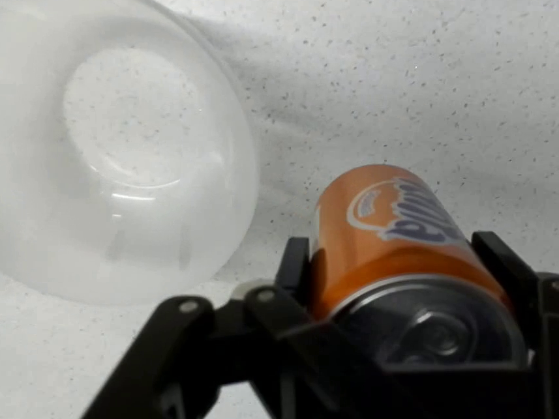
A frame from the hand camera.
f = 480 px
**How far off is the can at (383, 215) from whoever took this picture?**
It's about 0.149 m away.

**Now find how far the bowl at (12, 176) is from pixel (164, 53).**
About 0.137 m, straight-line.

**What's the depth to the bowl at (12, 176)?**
Close to 0.341 m.

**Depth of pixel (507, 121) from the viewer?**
0.335 m from the camera.

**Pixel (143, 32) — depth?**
It's roughly 0.320 m from the lens.

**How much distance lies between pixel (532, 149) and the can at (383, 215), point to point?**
approx 0.252 m

